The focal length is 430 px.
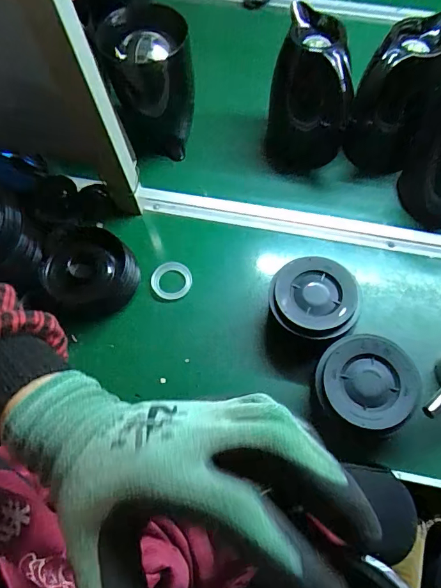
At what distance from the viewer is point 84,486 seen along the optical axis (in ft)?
0.646

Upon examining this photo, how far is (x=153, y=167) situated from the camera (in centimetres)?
72.0

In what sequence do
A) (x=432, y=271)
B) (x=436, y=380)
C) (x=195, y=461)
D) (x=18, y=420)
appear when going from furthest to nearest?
(x=432, y=271), (x=436, y=380), (x=18, y=420), (x=195, y=461)

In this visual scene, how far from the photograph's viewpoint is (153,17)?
1.943 feet

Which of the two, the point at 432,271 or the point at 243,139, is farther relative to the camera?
the point at 243,139

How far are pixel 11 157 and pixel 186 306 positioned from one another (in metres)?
0.356

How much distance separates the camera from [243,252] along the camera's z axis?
0.649 m

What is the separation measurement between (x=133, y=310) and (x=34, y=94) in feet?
1.010

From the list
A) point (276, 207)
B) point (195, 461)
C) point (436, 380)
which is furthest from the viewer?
point (276, 207)

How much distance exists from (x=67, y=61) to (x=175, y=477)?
485 mm

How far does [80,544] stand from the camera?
183mm

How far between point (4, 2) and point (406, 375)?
1.890ft

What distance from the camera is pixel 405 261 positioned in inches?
24.55

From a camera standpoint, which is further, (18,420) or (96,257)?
(96,257)

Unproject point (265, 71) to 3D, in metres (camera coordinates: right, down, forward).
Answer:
(0.096, -0.470, 0.925)

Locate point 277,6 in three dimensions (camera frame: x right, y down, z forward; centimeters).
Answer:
(10.8, -54.2, 83.0)

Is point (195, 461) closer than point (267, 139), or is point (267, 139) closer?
point (195, 461)

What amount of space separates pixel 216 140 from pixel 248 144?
0.183 feet

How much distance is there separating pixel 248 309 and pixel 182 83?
329 millimetres

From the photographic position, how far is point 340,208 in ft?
2.209

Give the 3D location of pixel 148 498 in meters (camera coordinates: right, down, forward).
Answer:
(-0.030, 0.086, 0.177)

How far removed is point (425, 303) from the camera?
592mm

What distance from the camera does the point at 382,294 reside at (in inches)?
23.64
